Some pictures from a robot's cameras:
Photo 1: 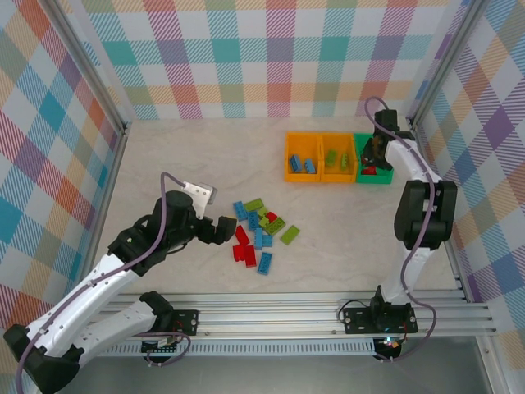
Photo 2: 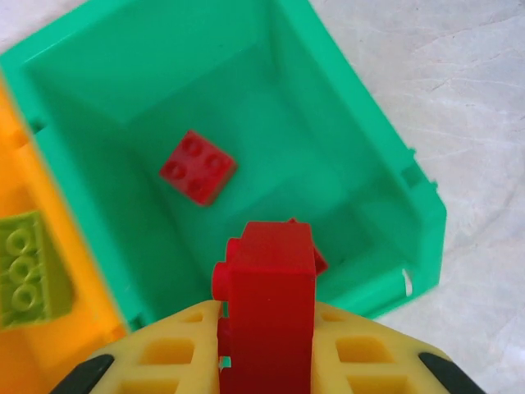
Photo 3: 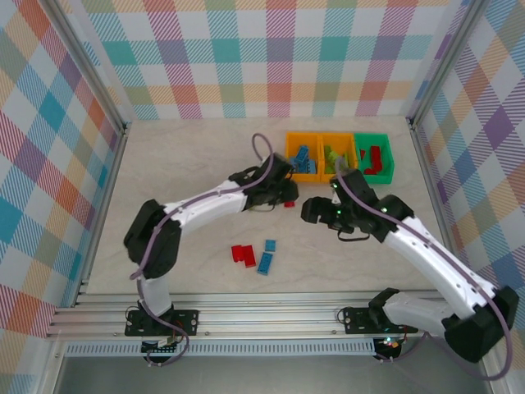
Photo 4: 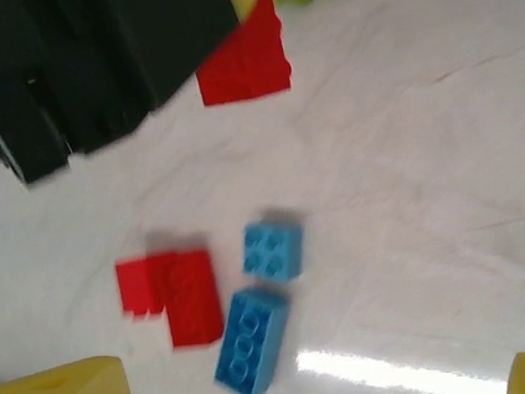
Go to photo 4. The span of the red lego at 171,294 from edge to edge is 4 centimetres.
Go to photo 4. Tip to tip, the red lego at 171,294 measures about 6 centimetres.
